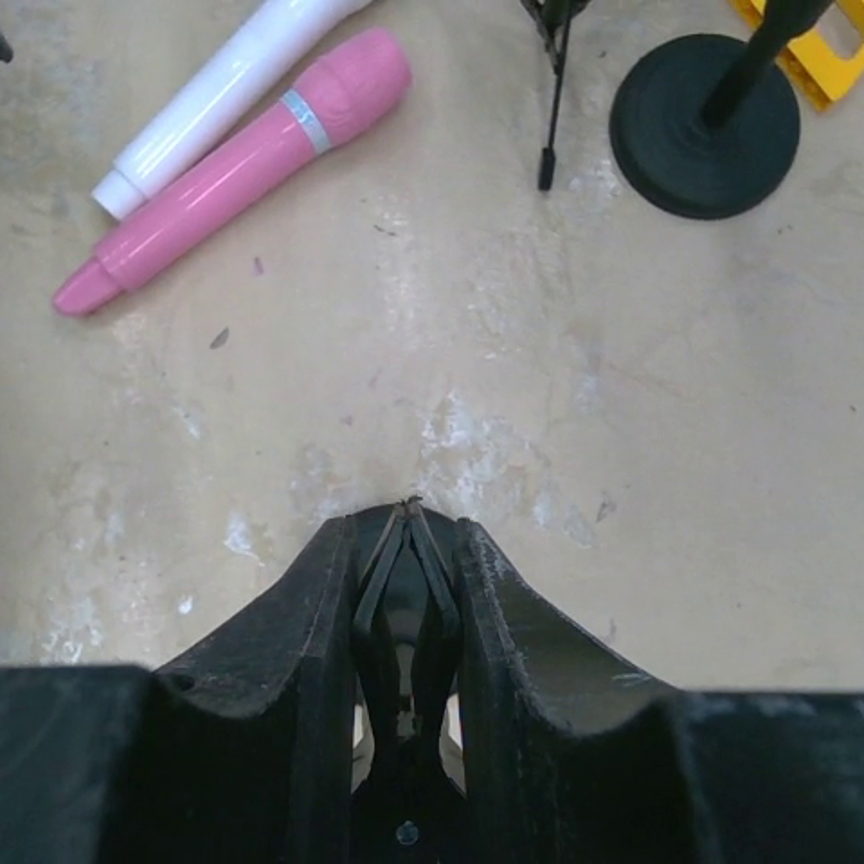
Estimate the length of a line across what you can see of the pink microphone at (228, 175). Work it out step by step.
Real size ~ 23.3 cm
Opposite edges: (54, 300), (403, 51)
Size in pixels = sqrt((403 - 54)**2 + (300 - 51)**2) = 429 px
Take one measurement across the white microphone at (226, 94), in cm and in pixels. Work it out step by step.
Real size ~ 3.2 cm
Opposite edges: (202, 67), (243, 112)
Size in pixels = sqrt((243 - 202)**2 + (112 - 67)**2) = 61 px
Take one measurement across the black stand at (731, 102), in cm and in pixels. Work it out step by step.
Real size ~ 10.2 cm
Opposite edges: (627, 78), (799, 118)
Size in pixels = sqrt((799 - 627)**2 + (118 - 78)**2) = 177 px
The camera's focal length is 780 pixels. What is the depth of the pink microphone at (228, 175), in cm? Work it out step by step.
Distance from the camera = focal length * real size / size in pixels = 780 * 23.3 / 429 = 42.4 cm
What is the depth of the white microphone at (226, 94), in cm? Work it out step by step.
Distance from the camera = focal length * real size / size in pixels = 780 * 3.2 / 61 = 40.9 cm
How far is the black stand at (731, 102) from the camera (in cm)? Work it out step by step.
Distance from the camera = focal length * real size / size in pixels = 780 * 10.2 / 177 = 44.9 cm
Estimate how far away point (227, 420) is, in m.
0.441
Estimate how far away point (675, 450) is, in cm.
44.3
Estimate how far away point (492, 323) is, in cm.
44.9
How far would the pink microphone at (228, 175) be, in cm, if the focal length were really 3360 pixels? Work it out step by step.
Distance from the camera = focal length * real size / size in pixels = 3360 * 23.3 / 429 = 182.5 cm
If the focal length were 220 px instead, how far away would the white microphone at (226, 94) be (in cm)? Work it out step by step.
Distance from the camera = focal length * real size / size in pixels = 220 * 3.2 / 61 = 11.5 cm
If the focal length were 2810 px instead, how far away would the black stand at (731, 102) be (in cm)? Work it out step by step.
Distance from the camera = focal length * real size / size in pixels = 2810 * 10.2 / 177 = 161.9 cm
